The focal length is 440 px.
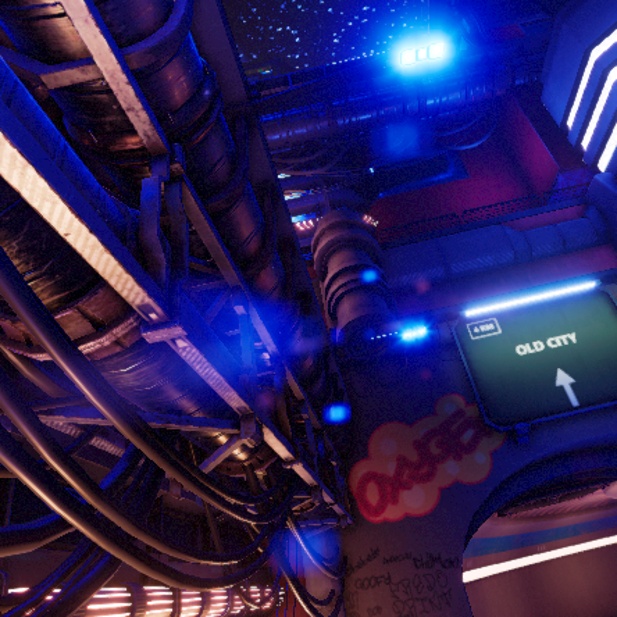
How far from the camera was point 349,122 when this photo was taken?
39861 millimetres

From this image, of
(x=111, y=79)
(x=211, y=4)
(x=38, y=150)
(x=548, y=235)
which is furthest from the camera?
(x=548, y=235)

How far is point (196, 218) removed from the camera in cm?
602

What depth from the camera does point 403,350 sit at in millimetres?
20638

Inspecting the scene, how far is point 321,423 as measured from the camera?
13579mm

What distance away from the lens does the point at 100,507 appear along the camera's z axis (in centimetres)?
369

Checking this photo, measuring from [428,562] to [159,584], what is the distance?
10384 mm

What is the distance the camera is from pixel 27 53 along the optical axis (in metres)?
4.92

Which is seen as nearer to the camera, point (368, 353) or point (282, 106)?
point (368, 353)

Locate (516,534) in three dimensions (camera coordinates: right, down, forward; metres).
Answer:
(18.95, 20.56, 37.39)

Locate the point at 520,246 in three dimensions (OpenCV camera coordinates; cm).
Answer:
(1218, -349, 2445)

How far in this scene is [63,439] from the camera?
876cm

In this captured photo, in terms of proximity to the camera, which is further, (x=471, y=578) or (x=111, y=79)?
(x=471, y=578)

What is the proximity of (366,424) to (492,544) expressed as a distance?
81.6ft

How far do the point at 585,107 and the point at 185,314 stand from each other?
36303mm

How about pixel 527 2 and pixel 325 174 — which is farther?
pixel 527 2

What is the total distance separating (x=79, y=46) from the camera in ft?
15.3

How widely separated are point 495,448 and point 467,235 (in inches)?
512

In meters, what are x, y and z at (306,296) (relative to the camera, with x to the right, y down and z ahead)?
(0.01, -0.26, 11.32)

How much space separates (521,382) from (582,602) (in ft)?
127

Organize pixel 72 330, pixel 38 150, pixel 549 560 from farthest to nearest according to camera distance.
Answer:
pixel 549 560, pixel 72 330, pixel 38 150

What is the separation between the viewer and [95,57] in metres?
4.35

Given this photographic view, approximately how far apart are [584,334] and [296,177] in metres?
30.9
